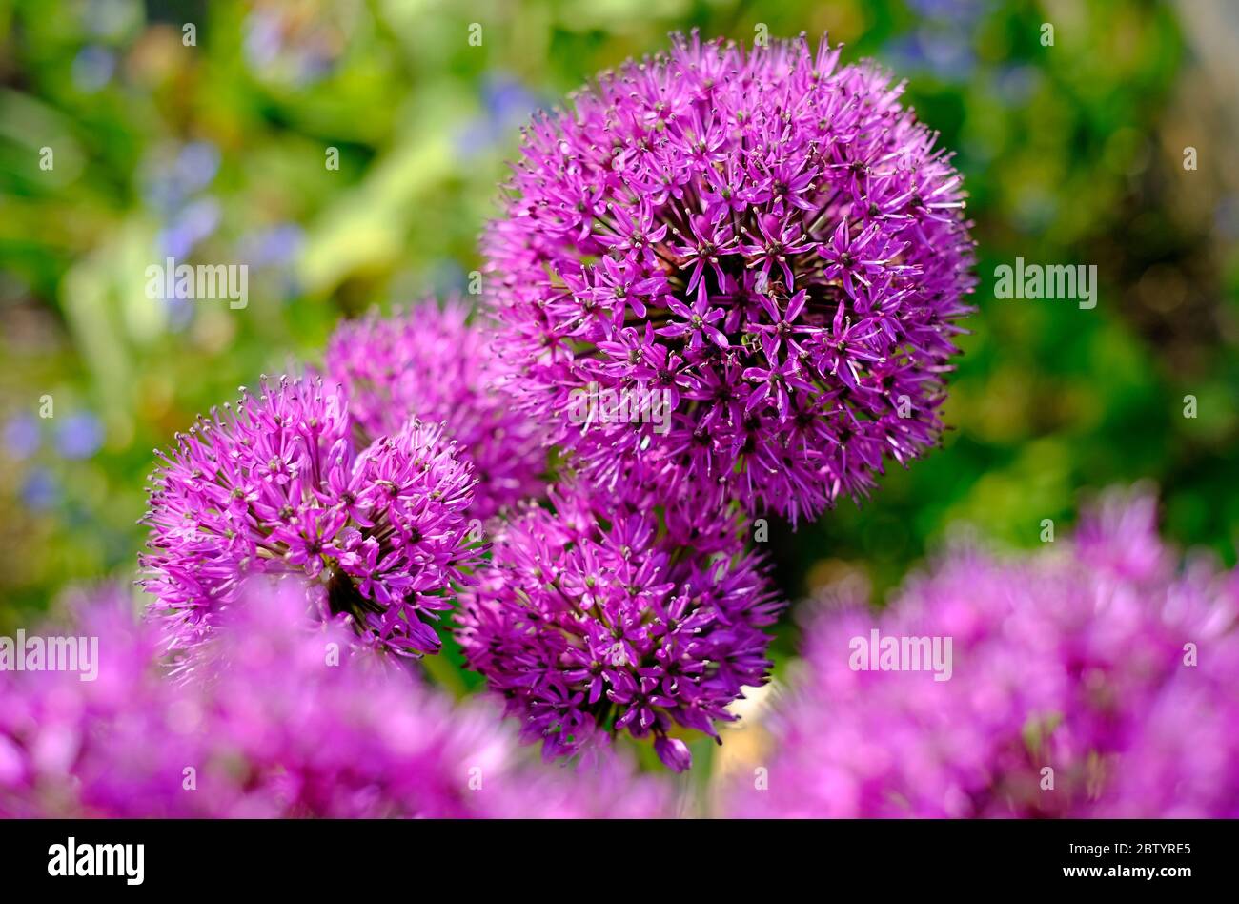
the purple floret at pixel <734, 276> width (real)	9.5 cm
